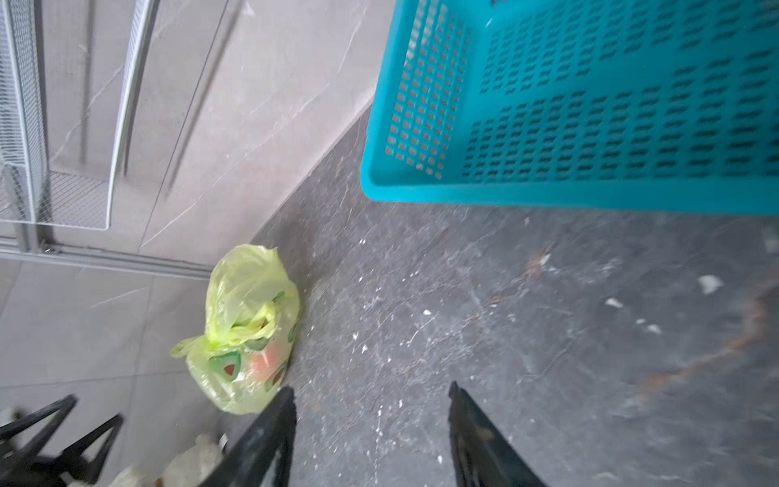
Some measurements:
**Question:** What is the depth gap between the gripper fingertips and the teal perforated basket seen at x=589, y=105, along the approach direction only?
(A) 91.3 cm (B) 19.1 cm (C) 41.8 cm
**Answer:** (B)

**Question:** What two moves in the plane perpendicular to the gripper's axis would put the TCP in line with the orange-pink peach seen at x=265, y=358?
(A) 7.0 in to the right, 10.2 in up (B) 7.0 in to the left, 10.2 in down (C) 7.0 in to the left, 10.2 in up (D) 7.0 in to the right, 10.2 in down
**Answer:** (B)

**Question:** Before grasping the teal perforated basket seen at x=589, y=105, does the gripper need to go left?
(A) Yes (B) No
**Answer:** (B)

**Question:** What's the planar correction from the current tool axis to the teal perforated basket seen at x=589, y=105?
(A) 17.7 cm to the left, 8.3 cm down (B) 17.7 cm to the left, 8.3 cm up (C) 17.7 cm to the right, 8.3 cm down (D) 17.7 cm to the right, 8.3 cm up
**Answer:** (D)

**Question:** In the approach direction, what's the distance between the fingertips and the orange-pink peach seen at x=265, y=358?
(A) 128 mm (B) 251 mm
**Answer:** (B)

